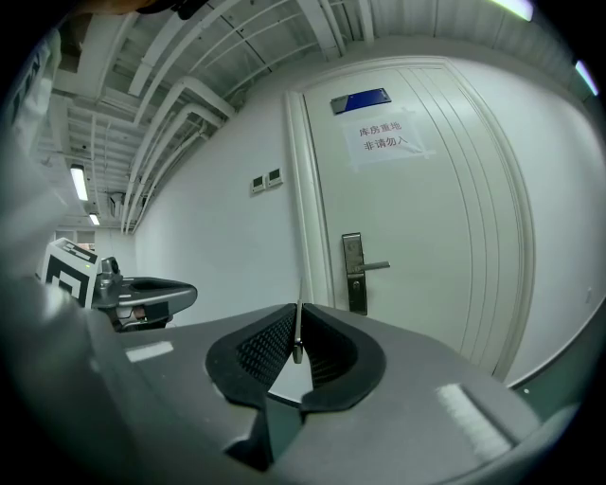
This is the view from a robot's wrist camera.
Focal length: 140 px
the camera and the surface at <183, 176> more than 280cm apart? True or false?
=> False.
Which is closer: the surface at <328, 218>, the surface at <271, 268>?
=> The surface at <328, 218>, it seems.
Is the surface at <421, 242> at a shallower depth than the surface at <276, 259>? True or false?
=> True.
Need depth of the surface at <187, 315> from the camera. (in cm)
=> About 113.5cm.
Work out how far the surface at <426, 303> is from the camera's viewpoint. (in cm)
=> It's 40.2cm away.
